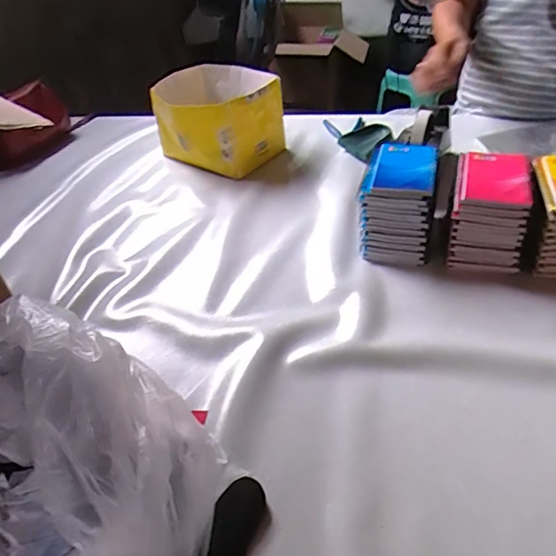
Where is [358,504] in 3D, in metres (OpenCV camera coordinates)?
(0.074, 0.210, 0.457)

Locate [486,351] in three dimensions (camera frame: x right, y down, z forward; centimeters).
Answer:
(24.4, 8.5, 57.6)

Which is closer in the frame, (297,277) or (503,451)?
(503,451)

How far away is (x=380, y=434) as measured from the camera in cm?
50.3

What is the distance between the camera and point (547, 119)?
3.065ft

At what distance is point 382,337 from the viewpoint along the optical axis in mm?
596

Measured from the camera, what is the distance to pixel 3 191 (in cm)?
98.3

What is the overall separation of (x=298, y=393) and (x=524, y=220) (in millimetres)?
356

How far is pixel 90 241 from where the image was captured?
0.793 meters

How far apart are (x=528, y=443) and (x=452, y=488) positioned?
91 mm

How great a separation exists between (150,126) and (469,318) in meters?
0.824

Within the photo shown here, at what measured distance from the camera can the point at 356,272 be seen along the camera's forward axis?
2.282 ft

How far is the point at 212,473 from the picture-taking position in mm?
405

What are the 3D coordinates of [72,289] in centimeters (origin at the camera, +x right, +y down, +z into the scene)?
(-29.6, 1.6, 70.8)

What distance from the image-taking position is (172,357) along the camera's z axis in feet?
1.982

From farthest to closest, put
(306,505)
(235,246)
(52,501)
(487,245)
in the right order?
(235,246)
(487,245)
(306,505)
(52,501)

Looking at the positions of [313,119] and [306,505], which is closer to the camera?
[306,505]

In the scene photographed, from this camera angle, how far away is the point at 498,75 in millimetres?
969

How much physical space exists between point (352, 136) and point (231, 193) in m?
0.267

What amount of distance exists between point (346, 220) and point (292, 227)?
8.8 centimetres

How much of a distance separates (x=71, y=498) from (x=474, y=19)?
1078 millimetres

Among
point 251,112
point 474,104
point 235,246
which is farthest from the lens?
point 474,104

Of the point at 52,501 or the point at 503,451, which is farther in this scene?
the point at 503,451
